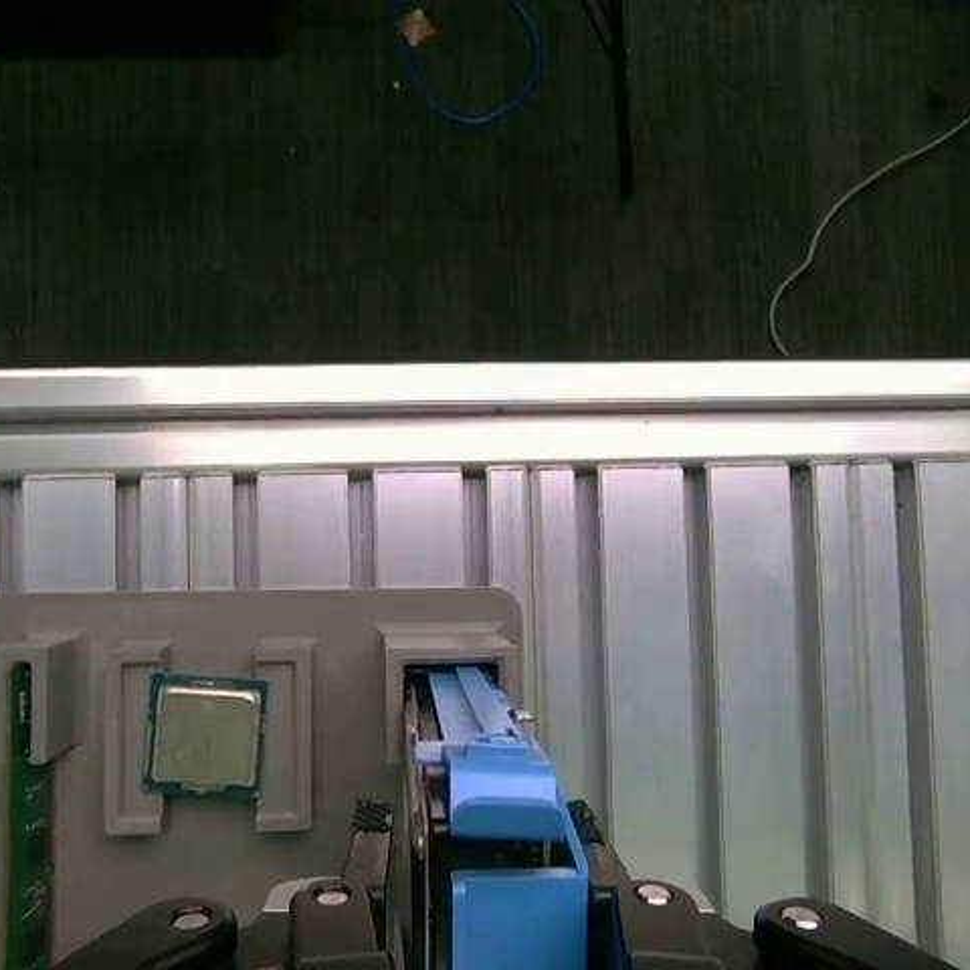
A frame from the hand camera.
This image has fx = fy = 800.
- Counting pixel columns from the left edge, does the green memory stick @ <29, 849> sit in a lower-numbered column than the square silver CPU @ <207, 732>?
= yes
- With columns numbered from the right edge, is the column shift that would bring the green memory stick @ <29, 849> to the centre positive or negative?
= negative
